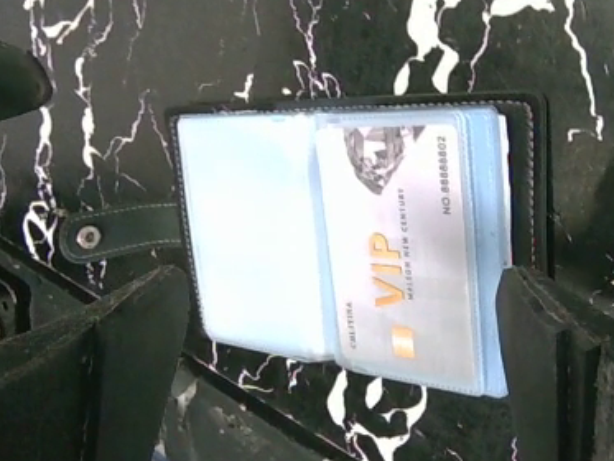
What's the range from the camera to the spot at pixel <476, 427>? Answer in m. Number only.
0.231
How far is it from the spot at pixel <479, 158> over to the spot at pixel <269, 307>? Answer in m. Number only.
0.110
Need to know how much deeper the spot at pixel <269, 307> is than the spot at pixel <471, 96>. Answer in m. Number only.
0.062
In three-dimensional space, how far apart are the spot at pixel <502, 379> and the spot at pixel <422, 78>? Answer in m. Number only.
0.102
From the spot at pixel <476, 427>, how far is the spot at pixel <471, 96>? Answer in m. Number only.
0.118
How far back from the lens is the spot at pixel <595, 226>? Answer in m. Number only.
0.188
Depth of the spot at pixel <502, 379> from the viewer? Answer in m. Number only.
0.207
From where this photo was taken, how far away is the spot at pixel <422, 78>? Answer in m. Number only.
0.209
